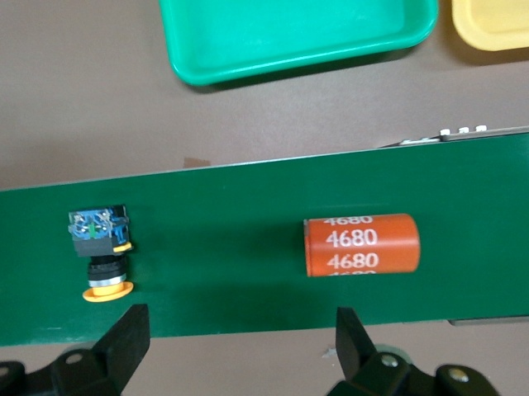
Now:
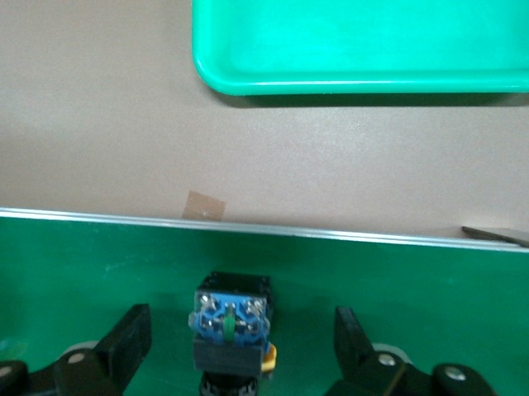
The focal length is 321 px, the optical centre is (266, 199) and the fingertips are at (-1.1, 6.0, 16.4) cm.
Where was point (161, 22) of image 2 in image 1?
[145, 44]
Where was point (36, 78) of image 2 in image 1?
[64, 97]
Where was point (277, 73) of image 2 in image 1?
[229, 65]
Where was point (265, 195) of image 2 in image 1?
[236, 150]
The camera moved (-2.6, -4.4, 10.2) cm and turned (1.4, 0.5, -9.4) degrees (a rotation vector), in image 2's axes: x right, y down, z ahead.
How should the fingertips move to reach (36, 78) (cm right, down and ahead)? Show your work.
Same point in image 1: (64, 97)
Lens distortion: small
Without the rotation = (64, 97) rotated by (-1.4, -0.5, 9.4) degrees = (81, 73)
Parallax in x = 81 − 36 = 45 px
Pixels from centre = 81 − 266 = -185 px
Depth = (focal length × move right − pixels from centre × move ahead) / parallax = (321 × (-2.6) − (-185) × 10.2) / 45 = (-834.6 − (-1887)) / 45 = 1052.4 / 45 = 23.4 cm
Right of the camera ≈ -17.0 cm
Down from the camera ≈ -8.9 cm
Offset = (right, down, depth) − fingertips = (-17.0, -8.9, 23.4) − (-1.1, 6.0, 16.4) = (-15.9, -14.9, 7.0) cm
Between the fingers? no
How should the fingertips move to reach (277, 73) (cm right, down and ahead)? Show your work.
Same point in image 1: (229, 65)
Lens distortion: small
Without the rotation = (229, 65) rotated by (-1.4, -0.5, 9.4) degrees = (248, 70)
Parallax in x = 248 − 277 = -29 px
Pixels from centre = 248 − 266 = -18 px
Depth = (focal length × move right − pixels from centre × move ahead) / parallax = (321 × (-2.6) − (-18) × 10.2) / (-29) = (-834.6 − (-183.6)) / (-29) = -651 / (-29) = 22.4 cm
Right of the camera = (x − centre x) × depth / focal length = (277 − 266) × 22.4 / 321 = 0.8 cm
Down from the camera = (y − centre y) × depth / focal length = (73 − 199) × 22.4 / 321 = -8.8 cm
Offset = (right, down, depth) − fingertips = (0.8, -8.8, 22.4) − (-1.1, 6.0, 16.4) = (1.9, -14.8, 6.0) cm
Between the fingers? no
